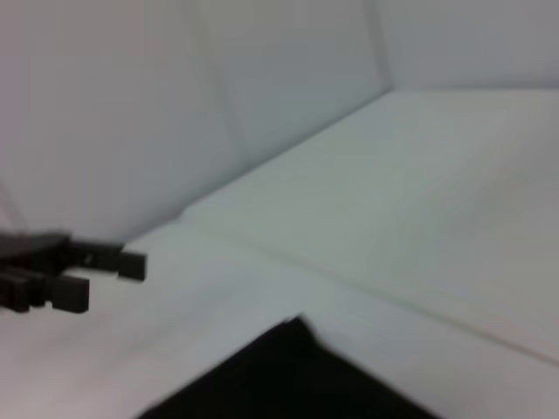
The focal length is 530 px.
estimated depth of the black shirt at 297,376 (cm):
43.9
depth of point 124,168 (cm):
84.4
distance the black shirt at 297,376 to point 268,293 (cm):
14.2
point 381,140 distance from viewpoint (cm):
88.0
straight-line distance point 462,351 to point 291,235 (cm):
28.8
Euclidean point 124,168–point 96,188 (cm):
5.3
